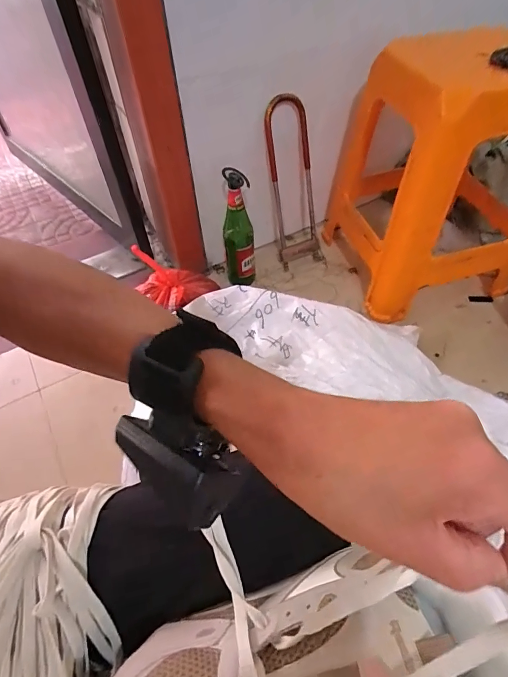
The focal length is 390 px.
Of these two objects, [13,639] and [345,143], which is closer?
[13,639]

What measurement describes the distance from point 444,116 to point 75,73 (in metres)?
0.640

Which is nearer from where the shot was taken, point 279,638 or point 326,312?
point 279,638

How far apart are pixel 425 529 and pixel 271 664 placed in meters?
0.172

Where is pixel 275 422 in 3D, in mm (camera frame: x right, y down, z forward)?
(8, 32, 152)

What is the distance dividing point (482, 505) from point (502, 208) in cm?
121.4

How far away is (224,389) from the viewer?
0.159 m

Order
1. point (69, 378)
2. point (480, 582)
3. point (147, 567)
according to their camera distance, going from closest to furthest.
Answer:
point (480, 582)
point (147, 567)
point (69, 378)

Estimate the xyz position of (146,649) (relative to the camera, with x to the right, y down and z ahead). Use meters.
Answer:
(-0.071, 0.205, 0.259)

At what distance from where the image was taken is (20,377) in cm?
81.0

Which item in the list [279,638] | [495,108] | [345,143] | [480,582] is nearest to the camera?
[480,582]

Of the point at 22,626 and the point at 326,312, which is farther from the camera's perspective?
the point at 326,312

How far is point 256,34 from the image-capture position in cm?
54.3

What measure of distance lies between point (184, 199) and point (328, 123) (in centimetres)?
44.0

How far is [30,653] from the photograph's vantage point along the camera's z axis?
0.258m

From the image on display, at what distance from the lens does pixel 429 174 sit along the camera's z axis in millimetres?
727

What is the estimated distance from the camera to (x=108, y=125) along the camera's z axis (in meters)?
0.821

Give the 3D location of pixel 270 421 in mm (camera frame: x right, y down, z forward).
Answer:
(6, 32, 152)

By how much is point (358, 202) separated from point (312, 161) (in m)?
0.209

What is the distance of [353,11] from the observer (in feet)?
2.307

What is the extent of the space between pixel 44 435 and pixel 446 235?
1193 millimetres

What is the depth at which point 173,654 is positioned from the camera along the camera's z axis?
0.249 meters

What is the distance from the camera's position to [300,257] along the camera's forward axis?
104.7 centimetres
